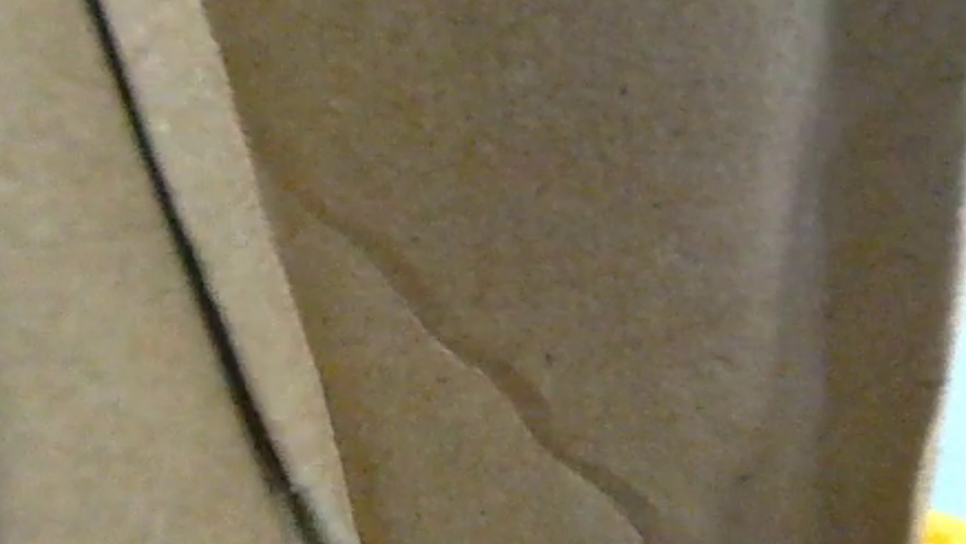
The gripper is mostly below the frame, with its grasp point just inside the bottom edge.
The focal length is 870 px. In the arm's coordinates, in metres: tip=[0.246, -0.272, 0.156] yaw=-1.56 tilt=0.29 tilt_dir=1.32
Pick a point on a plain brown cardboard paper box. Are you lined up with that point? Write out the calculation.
Plain brown cardboard paper box: at (606, 131)
Where the gripper would land: (614, 532)
Error right in the image: about 0.005 m
Error up in the image: about 0.050 m
Image right, in the arm's axes = (cos(yaw), sin(yaw)) = (cos(-1.56), sin(-1.56)) = (0.011, -1.000)
Image up, in the arm's axes = (-sin(yaw), cos(yaw)) = (1.000, 0.011)
Move = error right * image right + error up * image up = 0.005 * (0.011, -1.000) + 0.050 * (1.000, 0.011) = (0.050, -0.004) m
Target = tip + move = (0.246, -0.272) + (0.050, -0.004) = (0.296, -0.276) m
Distance to move = sqrt(0.050^2 + (-0.004)^2) = 0.050 m
Lined up (within 0.02 m)? 0.050 >= 0.02, so no
